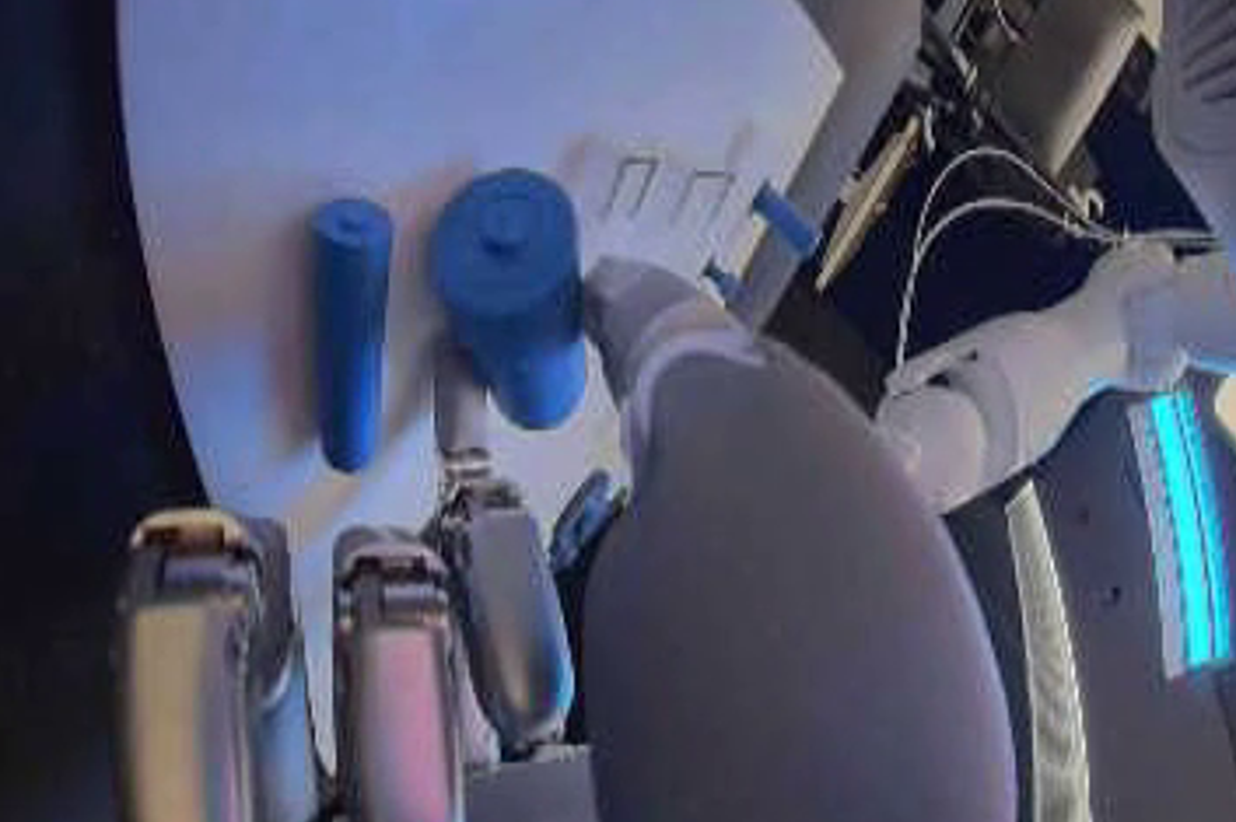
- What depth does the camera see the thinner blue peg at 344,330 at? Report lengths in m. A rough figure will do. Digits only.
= 0.08
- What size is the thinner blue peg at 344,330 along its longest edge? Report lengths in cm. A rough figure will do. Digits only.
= 5
